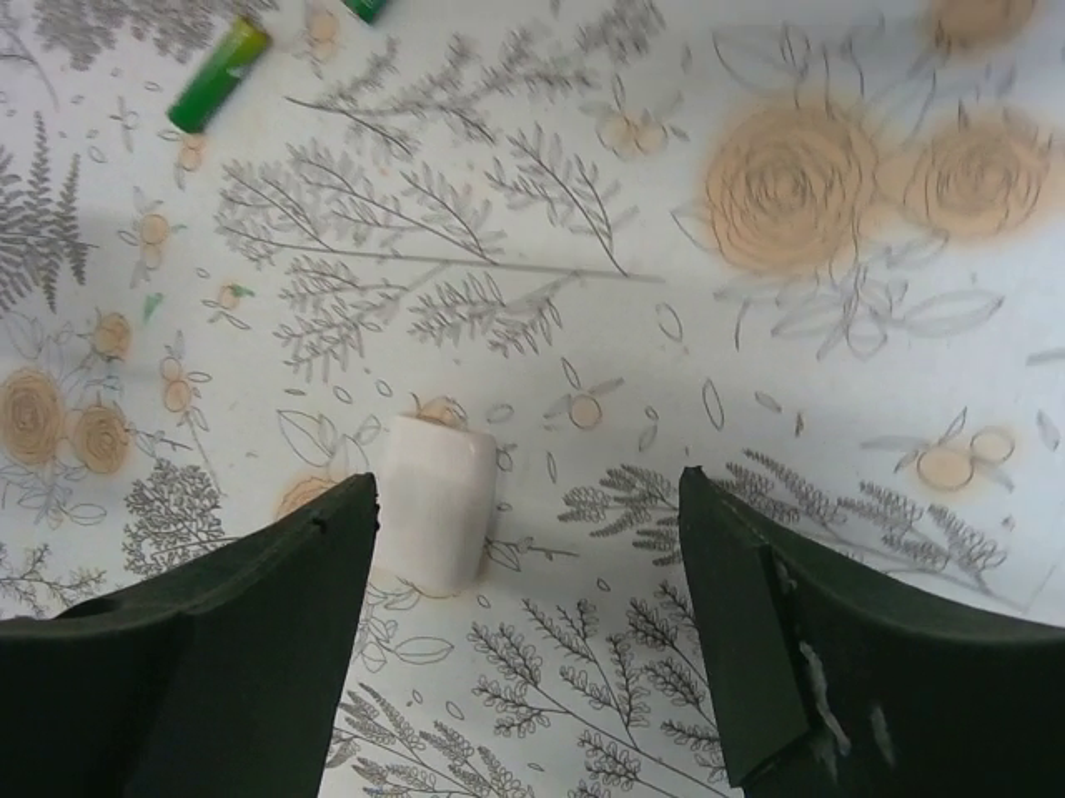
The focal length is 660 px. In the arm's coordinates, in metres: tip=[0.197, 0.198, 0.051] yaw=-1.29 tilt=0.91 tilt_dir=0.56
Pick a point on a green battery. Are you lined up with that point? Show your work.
Green battery: pixel (245, 42)
Where the gripper would land, going straight down: (573, 473)
Gap right in the image ~ -0.107 m
Gap up in the image ~ 0.135 m
Image right, in the arm's axes = (cos(yaw), sin(yaw)) = (cos(-1.29), sin(-1.29)) = (0.277, -0.961)
Image up, in the arm's axes = (-sin(yaw), cos(yaw)) = (0.961, 0.277)
Move = gap right * image right + gap up * image up = -0.107 * (0.277, -0.961) + 0.135 * (0.961, 0.277) = (0.100, 0.140) m
Target = tip + move = (0.197, 0.198) + (0.100, 0.140) = (0.297, 0.338) m
Distance to move = sqrt(0.100**2 + 0.140**2) = 0.172 m
Lined up (within 0.02 m)? 0.172 >= 0.02, so no
